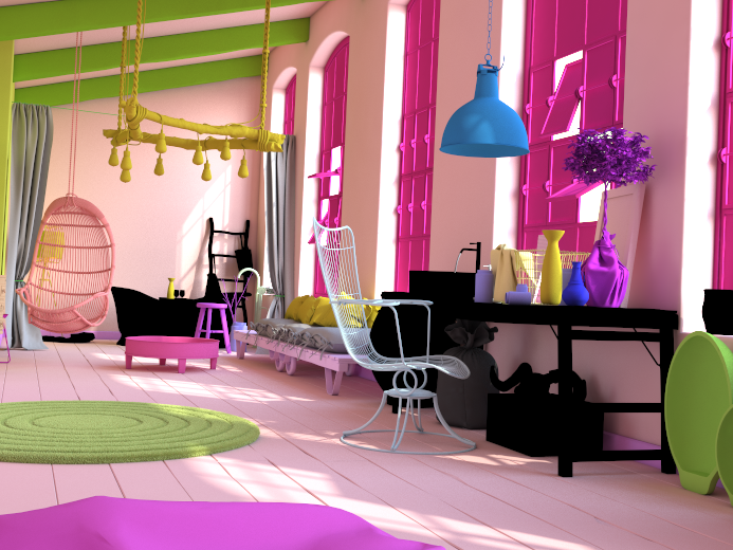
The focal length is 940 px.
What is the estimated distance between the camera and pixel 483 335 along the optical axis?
6.01 meters

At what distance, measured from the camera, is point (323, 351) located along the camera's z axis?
24.8 ft

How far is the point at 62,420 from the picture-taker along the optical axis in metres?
5.15

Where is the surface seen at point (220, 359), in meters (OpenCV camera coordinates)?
(-1.61, 0.93, 10.37)

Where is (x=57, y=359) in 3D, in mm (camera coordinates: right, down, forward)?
(-3118, 849, 9463)

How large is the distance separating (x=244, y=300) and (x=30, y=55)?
14.5 feet

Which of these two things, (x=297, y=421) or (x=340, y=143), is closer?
(x=297, y=421)

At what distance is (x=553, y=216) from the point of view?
635 centimetres

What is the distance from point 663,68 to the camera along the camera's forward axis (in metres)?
4.98

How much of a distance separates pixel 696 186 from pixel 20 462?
11.6 ft

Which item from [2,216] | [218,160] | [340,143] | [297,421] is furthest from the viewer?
[218,160]

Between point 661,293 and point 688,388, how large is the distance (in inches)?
24.2

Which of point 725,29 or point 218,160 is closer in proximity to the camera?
point 725,29

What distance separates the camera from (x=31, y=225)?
1053 centimetres

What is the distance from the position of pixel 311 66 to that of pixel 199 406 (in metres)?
6.06

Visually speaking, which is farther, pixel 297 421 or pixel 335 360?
pixel 335 360

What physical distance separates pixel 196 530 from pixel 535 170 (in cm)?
538

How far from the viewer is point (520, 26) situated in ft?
22.2

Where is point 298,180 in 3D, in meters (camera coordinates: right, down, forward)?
(-0.83, -1.16, 11.51)

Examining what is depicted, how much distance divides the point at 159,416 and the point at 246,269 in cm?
703

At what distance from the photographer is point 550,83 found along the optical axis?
645 cm

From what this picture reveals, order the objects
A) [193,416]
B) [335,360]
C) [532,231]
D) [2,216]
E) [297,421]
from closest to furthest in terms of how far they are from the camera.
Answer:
[193,416] → [297,421] → [532,231] → [335,360] → [2,216]

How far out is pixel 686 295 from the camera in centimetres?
479
